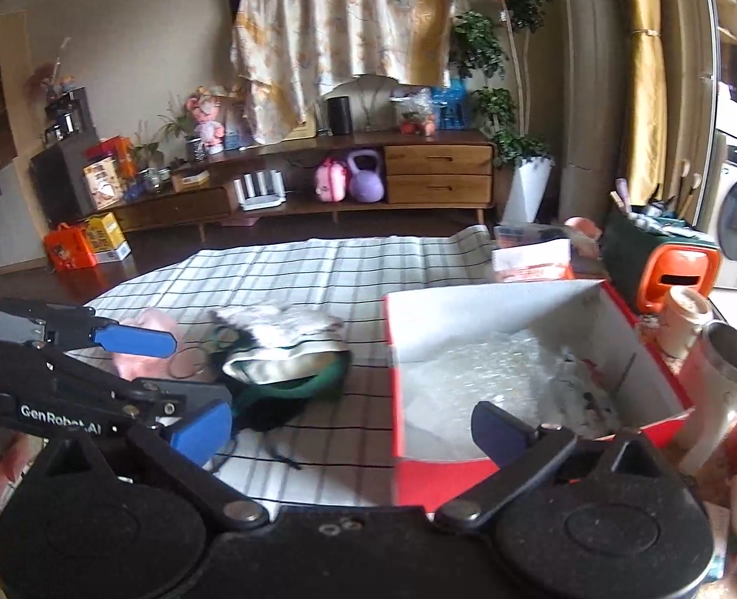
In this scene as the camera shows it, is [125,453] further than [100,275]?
No

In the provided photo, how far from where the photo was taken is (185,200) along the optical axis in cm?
178.1

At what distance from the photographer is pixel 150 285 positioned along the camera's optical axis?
0.67m

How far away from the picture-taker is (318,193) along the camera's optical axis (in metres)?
1.73

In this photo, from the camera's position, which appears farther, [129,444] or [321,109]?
[321,109]

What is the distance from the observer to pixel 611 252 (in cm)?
49.8

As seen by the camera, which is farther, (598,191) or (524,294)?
(598,191)

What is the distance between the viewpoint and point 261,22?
1404 mm

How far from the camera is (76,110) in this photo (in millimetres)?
1660

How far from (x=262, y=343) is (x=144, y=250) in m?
2.10

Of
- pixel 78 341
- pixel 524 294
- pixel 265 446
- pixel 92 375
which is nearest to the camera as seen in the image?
pixel 92 375

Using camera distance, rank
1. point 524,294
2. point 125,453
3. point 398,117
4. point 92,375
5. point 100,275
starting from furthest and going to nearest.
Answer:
point 100,275 > point 398,117 > point 524,294 > point 92,375 > point 125,453

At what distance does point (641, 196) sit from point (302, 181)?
1.69 metres

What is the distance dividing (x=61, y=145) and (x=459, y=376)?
2.57 metres

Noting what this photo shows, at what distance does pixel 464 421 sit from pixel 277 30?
1892mm

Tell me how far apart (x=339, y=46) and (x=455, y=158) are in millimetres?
782

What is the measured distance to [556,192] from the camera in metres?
1.73

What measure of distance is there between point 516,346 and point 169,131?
2227mm

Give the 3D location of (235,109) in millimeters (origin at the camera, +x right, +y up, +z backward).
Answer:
(-709, 1048, -1742)

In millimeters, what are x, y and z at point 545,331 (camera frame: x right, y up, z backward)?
(216, -36, -414)

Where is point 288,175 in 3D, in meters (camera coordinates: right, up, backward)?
(-0.431, 0.679, -1.920)

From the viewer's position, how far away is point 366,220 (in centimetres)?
190.1

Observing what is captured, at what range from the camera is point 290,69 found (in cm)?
153.4
